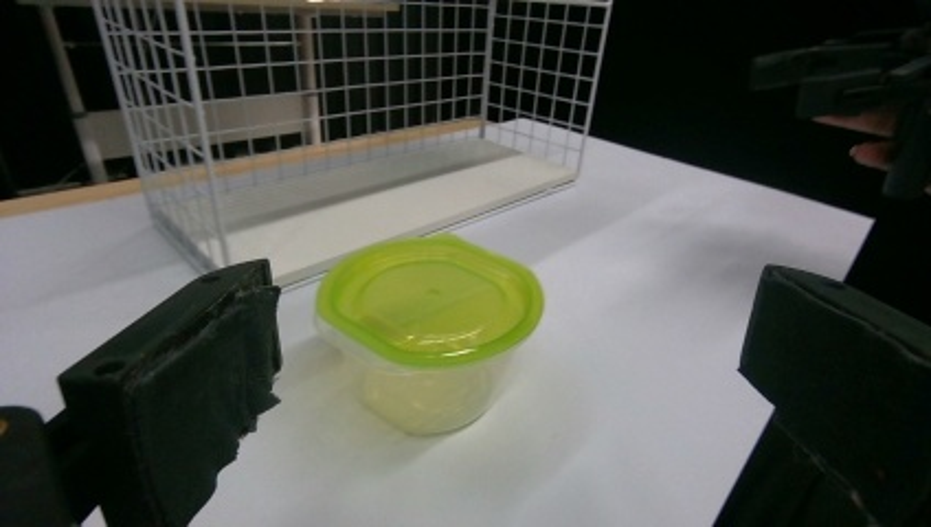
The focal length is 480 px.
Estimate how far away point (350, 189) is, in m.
0.445
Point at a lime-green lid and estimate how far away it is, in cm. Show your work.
Pixel: (424, 297)
Endpoints: (317, 300), (541, 300)
Apparent span = 541 − 317 = 224 px
Real span ≈ 10.3 cm
Distance = focal length × real span / apparent span = 480 × 10.3 / 224 = 22.1 cm
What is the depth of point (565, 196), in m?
0.516
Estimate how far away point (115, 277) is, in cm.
31.7
